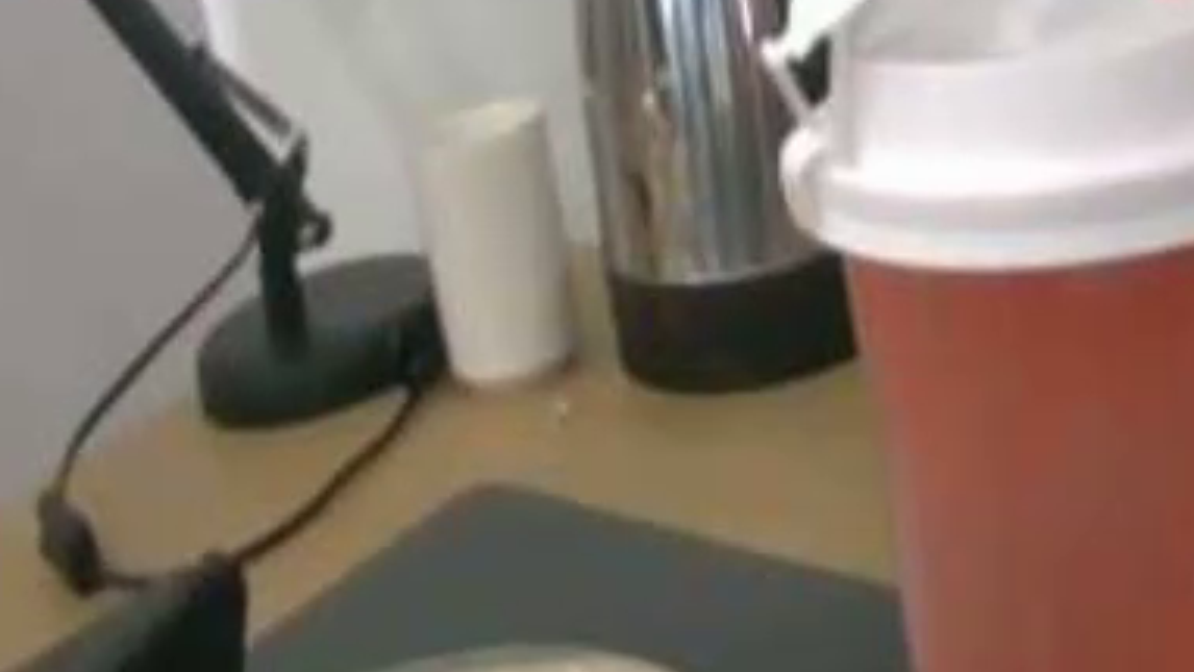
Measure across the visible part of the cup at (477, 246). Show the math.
True span ~ 6.8 cm
Edge pixels: (428, 255), (564, 232)
Span in pixels = sqrt((564 - 428)**2 + (255 - 232)**2) = 138 px
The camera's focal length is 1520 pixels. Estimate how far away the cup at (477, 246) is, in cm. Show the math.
Distance = focal length * true span / span in pixels = 1520 * 6.8 / 138 = 74.9 cm
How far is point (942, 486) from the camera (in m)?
0.23
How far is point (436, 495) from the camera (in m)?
0.68
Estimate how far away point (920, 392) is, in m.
0.23
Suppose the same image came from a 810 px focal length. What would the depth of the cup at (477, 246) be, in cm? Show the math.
Distance = focal length * true span / span in pixels = 810 * 6.8 / 138 = 39.9 cm
